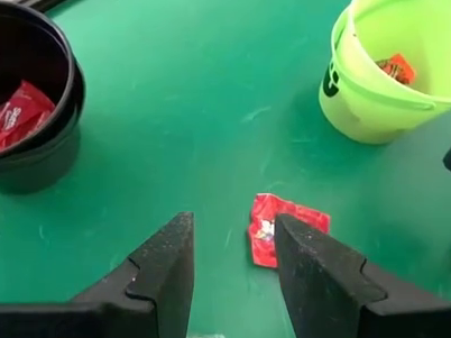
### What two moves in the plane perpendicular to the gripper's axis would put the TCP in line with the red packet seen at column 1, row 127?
0.205 meters to the left / 0.029 meters down.

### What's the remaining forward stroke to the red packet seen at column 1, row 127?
Around 0.242 meters.

